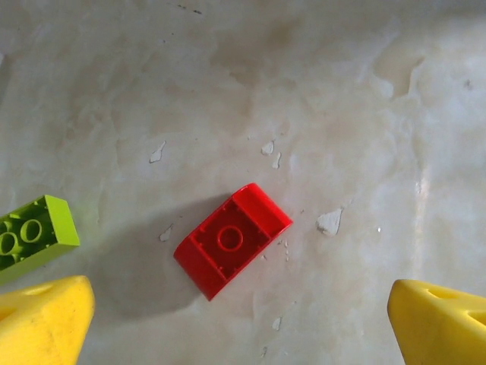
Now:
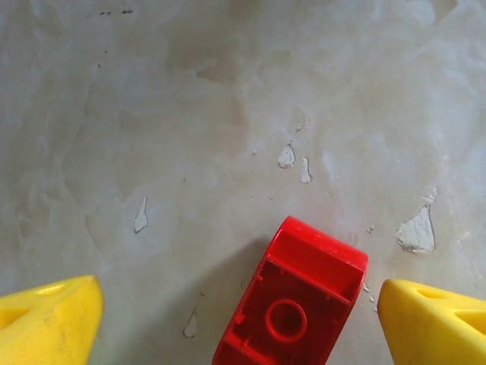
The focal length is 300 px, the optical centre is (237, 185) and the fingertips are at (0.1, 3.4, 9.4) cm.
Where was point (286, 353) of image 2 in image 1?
[222, 258]
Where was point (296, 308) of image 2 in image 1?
[238, 233]
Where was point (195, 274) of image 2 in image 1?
[180, 202]
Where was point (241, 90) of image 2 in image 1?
[255, 94]
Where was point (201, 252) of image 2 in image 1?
[190, 189]
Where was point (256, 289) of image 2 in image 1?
[218, 214]
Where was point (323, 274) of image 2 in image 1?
[261, 219]
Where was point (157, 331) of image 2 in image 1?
[141, 230]
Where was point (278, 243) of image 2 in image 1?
[241, 193]
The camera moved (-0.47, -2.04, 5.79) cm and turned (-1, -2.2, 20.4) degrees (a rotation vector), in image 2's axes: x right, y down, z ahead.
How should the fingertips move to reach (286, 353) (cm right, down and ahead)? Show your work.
Match in image 1: (222, 258)
Lens distortion: small
With the camera's turn undone = (222, 258) rotated by (1, 2.2, -20.4) degrees = (259, 251)
Parallax in y = 251 - 353 = -102 px
Pixels from centre = 251 - 185 = 66 px
Depth = (focal length × move down - pixels from centre × move ahead) / parallax = (300 × (-2.04) - 66 × 5.79) / (-102) = (-612 - 382.14) / (-102) = -994.14 / (-102) = 9.7 cm
Right of the camera = (x - centre x) × depth / focal length = (286 - 237) × 9.7 / 300 = 1.6 cm
Down from the camera = (y - centre y) × depth / focal length = (353 - 185) × 9.7 / 300 = 5.4 cm
From the fingertips = (right, down, depth) - fingertips = (1.6, 5.4, 9.7) - (0.1, 3.4, 9.4) = (1.5, 2.0, 0.3) cm
Between the fingers? no
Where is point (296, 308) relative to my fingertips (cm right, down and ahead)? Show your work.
Match in image 1: (238, 233)
Lens distortion: small
With the camera's turn undone = (238, 233) rotated by (1, 2.2, -20.4) degrees = (265, 222)
Parallax in y = 222 - 308 = -86 px
Pixels from centre = 222 - 185 = 37 px
Depth = (focal length × move down - pixels from centre × move ahead) / parallax = (300 × (-2.04) - 37 × 5.79) / (-86) = (-612 - 214.23) / (-86) = -826.23 / (-86) = 9.6 cm
Right of the camera = (x - centre x) × depth / focal length = (296 - 237) × 9.6 / 300 = 1.9 cm
Down from the camera = (y - centre y) × depth / focal length = (308 - 185) × 9.6 / 300 = 3.9 cm
From the fingertips = (right, down, depth) - fingertips = (1.9, 3.9, 9.6) - (0.1, 3.4, 9.4) = (1.8, 0.5, 0.2) cm
Between the fingers? yes
